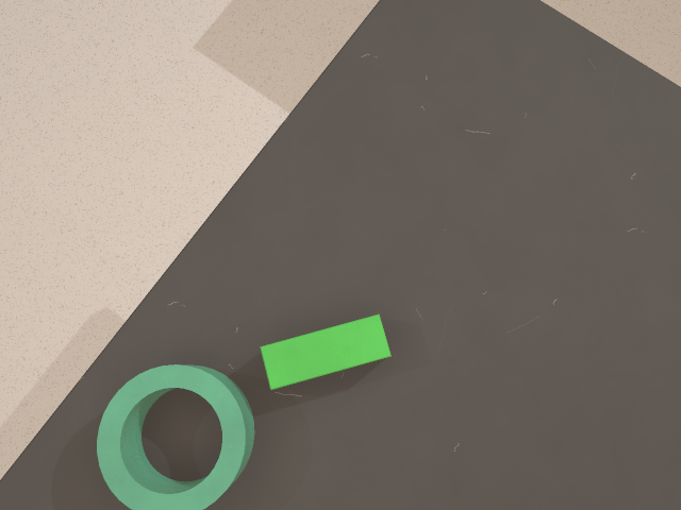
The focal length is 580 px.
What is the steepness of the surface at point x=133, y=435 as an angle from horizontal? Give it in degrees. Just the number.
90

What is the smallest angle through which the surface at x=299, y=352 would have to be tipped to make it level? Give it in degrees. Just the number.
0

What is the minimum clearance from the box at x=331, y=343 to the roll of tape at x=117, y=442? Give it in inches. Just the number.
1.0

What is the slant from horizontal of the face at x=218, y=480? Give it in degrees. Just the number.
0

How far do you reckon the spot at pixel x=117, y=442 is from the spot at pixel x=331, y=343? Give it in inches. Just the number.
6.9

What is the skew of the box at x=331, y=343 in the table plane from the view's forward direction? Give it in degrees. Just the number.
74

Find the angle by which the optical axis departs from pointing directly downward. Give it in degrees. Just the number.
11

